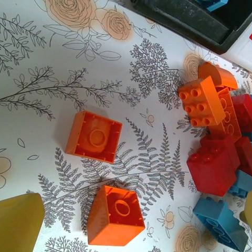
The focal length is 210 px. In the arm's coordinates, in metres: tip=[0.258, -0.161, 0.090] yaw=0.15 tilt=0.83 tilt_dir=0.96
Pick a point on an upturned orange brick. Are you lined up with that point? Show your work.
Upturned orange brick: pixel (116, 215)
Where the gripper would land if it went straight down: (83, 181)
Error right in the picture ≈ 0.016 m
Error up in the picture ≈ -0.023 m
Picture right, in the arm's axes = (cos(yaw), sin(yaw)) = (cos(0.15), sin(0.15)) = (0.989, 0.149)
Picture up, in the arm's axes = (-sin(yaw), cos(yaw)) = (-0.149, 0.989)
Move = error right × picture right + error up × picture up = 0.016 × (0.989, 0.149) + (-0.023) × (-0.149, 0.989) = (0.019, -0.020) m
New position = tip + move = (0.258, -0.161) + (0.019, -0.020) = (0.277, -0.181) m
Distance to move = √(0.019² + (-0.020)²) = 0.028 m
Lined up (within 0.02 m)? 0.028 ≥ 0.02, so no
